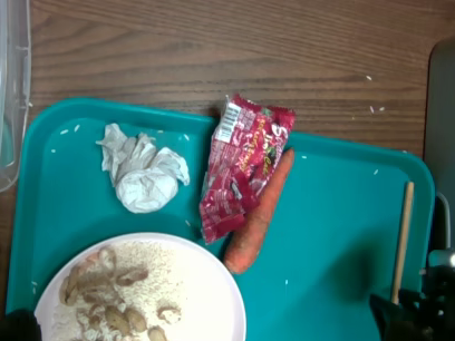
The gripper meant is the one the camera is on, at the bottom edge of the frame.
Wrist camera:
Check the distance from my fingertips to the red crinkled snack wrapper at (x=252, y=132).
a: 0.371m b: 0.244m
b

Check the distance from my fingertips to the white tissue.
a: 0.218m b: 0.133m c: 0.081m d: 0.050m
a

